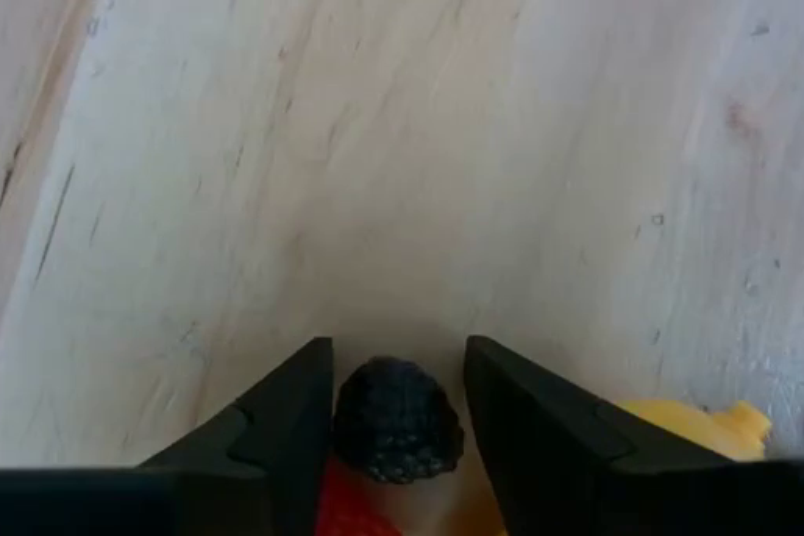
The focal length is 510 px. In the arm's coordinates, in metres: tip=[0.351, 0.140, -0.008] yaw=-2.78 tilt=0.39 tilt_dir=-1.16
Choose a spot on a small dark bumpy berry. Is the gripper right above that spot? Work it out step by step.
Small dark bumpy berry: at (397, 428)
Where the gripper would land: (409, 365)
Offset right in the picture ≈ -0.004 m
Offset up in the picture ≈ -0.010 m
Picture right, in the arm's axes = (cos(yaw), sin(yaw)) = (cos(-2.78), sin(-2.78)) = (-0.935, -0.354)
Picture up, in the arm's axes = (-sin(yaw), cos(yaw)) = (0.354, -0.935)
Move = offset right × picture right + offset up × picture up = -0.004 × (-0.935, -0.354) + (-0.010) × (0.354, -0.935) = (0.000, 0.011) m
New position = tip + move = (0.351, 0.140) + (0.000, 0.011) = (0.351, 0.151) m
Length of the move = √(0.000² + 0.011²) = 0.011 m
Lined up (within 0.02 m)? 0.011 < 0.02, so yes
